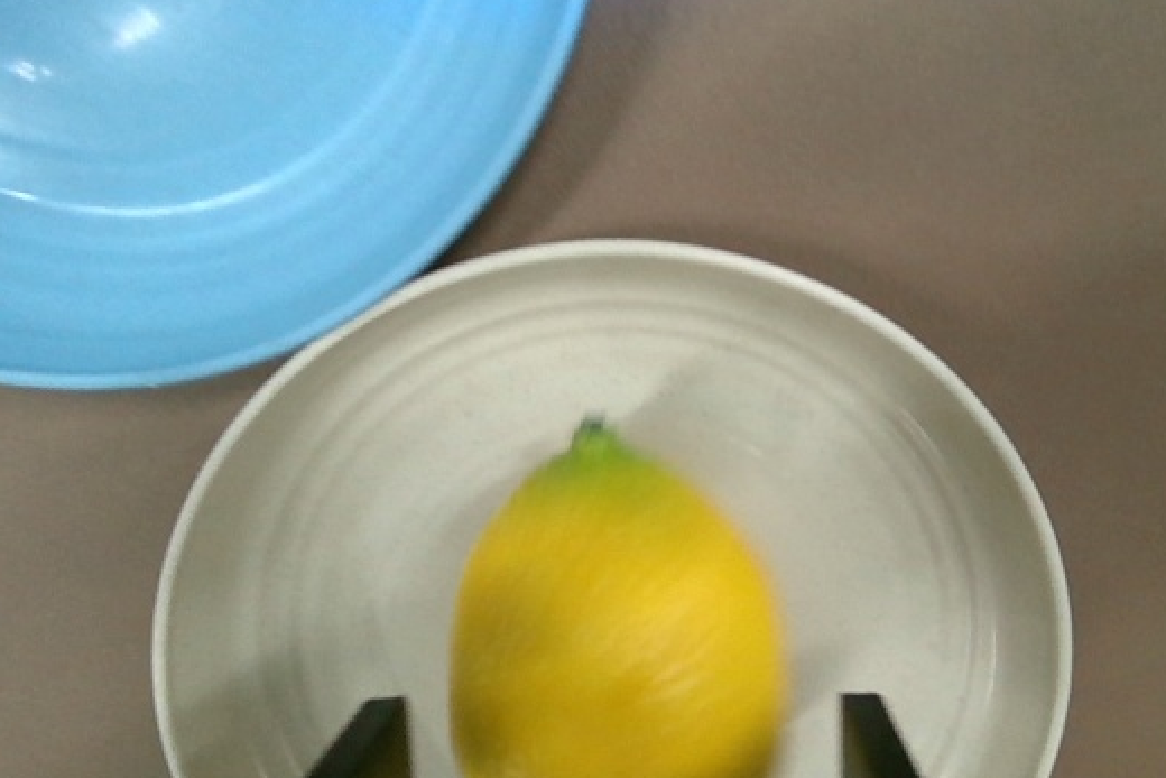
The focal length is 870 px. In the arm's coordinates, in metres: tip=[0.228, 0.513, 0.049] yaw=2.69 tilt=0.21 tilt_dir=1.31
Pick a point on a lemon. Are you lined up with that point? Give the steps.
Lemon: pixel (615, 667)
Going straight down, the gripper lands at: (627, 718)
Gap right in the image: about -0.002 m
Gap up in the image: about 0.011 m
Image right, in the arm's axes = (cos(yaw), sin(yaw)) = (cos(2.69), sin(2.69)) = (-0.900, 0.436)
Image up, in the arm's axes = (-sin(yaw), cos(yaw)) = (-0.436, -0.900)
Move = gap right * image right + gap up * image up = -0.002 * (-0.900, 0.436) + 0.011 * (-0.436, -0.900) = (-0.003, -0.011) m
Target = tip + move = (0.228, 0.513) + (-0.003, -0.011) = (0.225, 0.502) m
Distance to move = sqrt((-0.003)^2 + (-0.011)^2) = 0.011 m
Lined up (within 0.02 m)? 0.011 < 0.02, so yes
